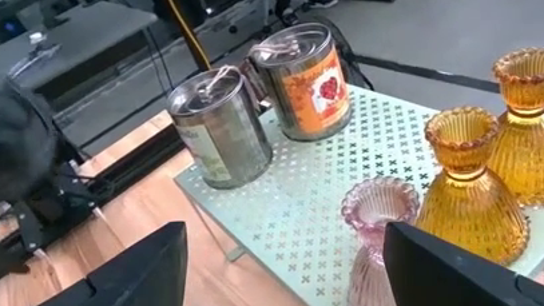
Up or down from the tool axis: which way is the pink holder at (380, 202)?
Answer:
down
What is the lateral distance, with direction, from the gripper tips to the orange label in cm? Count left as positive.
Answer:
-4.8
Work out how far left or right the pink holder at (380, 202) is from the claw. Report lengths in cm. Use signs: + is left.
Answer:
-5.6
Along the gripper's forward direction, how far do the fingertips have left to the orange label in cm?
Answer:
30.2
